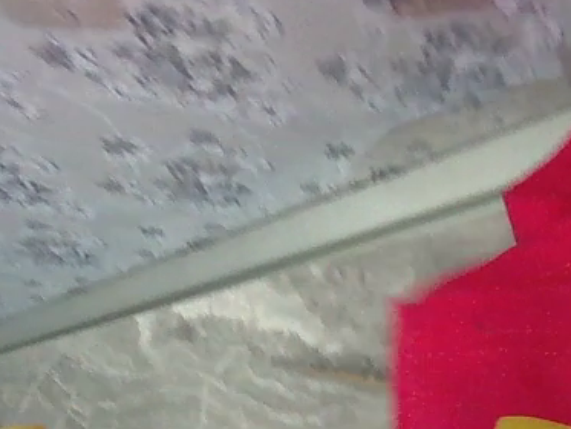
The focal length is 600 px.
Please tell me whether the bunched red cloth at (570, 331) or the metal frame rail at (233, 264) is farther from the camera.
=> The metal frame rail.
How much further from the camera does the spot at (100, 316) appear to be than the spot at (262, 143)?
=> 11.5 centimeters.
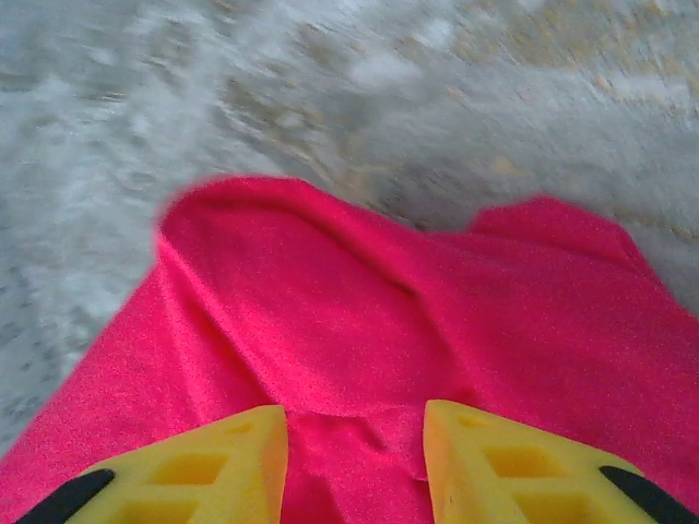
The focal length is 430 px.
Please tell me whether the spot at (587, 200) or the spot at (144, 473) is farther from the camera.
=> The spot at (587, 200).
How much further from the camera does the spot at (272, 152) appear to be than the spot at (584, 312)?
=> 10.0 centimeters.
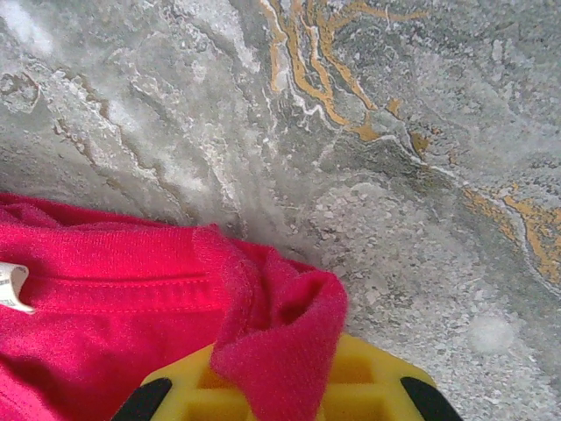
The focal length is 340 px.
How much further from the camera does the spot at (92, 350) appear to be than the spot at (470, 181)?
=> 2.8 centimeters.
